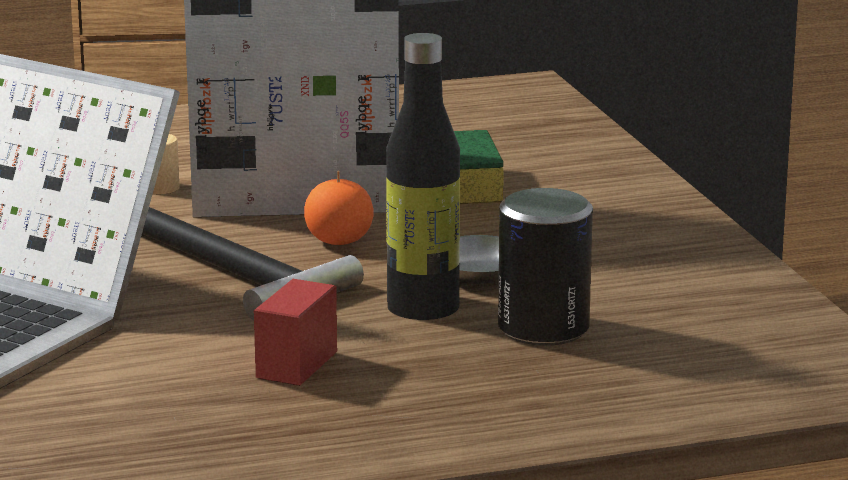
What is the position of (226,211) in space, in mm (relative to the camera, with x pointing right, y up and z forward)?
(-181, 26, 2111)

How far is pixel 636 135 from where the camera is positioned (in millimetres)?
3273

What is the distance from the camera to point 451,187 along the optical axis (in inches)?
73.28

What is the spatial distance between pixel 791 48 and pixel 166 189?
138.4 centimetres

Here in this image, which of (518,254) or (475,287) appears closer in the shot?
(518,254)

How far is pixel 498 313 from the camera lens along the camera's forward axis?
1867mm

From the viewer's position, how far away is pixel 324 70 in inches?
81.46

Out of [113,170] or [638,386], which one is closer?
[638,386]

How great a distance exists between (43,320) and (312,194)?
289mm

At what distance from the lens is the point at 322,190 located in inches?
79.80

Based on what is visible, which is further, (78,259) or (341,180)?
(341,180)

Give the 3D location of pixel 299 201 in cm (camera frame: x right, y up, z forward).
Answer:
(-11.4, 3.5, 211.3)

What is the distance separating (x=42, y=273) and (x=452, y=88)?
2.255 feet

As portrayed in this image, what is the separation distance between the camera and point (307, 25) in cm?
205.3

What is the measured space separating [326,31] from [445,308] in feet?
1.013

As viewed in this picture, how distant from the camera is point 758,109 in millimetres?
3316

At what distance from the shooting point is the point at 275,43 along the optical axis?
2057 millimetres
